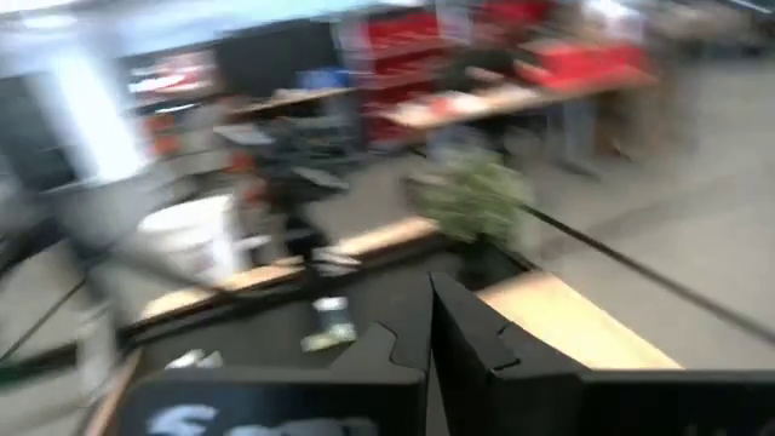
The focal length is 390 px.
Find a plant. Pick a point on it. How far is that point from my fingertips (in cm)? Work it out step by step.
Where the fingertips would meet: pixel (427, 286), depth: about 10.9 cm
Plant: pixel (472, 200), depth: about 63.1 cm
Forward = object depth - fingertip depth = 63.1 - 10.9 = 52.2 cm
Right of the fingertips: about 12.4 cm
Down from the fingertips: about -5.0 cm
Total distance = sqrt(forward^2 + right^2 + down^2) = sqrt(52.2^2 + 12.4^2 + (-5.0)^2) = 53.9 cm
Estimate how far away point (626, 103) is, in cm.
309.5
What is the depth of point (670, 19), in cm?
292.8
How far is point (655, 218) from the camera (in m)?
2.33
